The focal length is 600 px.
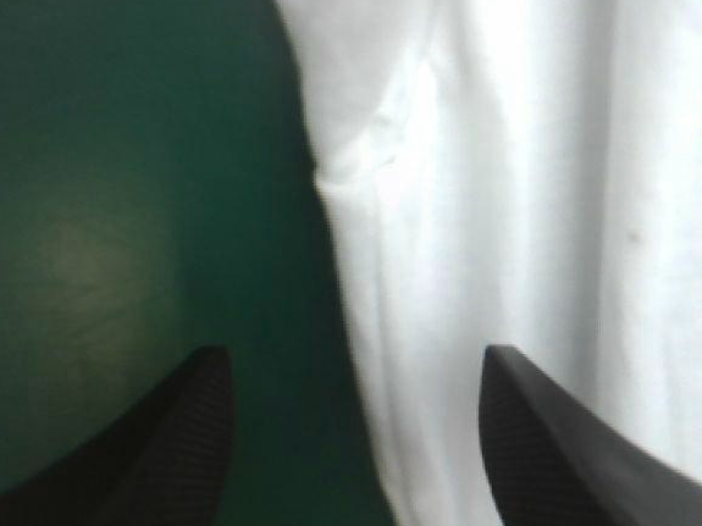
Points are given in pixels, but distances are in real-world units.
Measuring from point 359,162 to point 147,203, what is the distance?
0.050 meters

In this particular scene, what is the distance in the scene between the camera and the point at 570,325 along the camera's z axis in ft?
0.479

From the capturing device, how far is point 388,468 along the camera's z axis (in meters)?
0.155

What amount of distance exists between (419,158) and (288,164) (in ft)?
0.098

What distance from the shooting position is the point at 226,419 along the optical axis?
0.116m

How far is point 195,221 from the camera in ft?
0.458

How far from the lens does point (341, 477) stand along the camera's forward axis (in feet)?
0.518

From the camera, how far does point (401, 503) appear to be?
158 mm

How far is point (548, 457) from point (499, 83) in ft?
0.262

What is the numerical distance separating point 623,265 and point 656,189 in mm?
19

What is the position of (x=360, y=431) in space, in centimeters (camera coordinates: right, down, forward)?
(0.2, 4.2, 15.5)

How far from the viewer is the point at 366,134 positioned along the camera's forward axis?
133mm

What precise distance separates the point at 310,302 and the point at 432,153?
45 millimetres

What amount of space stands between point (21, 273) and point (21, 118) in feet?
0.118

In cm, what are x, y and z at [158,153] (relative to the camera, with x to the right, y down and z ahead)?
(-4.3, -2.5, 13.6)

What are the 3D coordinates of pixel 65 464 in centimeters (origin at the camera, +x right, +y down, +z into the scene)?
(-3.6, 2.5, 7.8)

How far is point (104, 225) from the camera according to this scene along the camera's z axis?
140 mm

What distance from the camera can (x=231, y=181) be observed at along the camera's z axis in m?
0.137
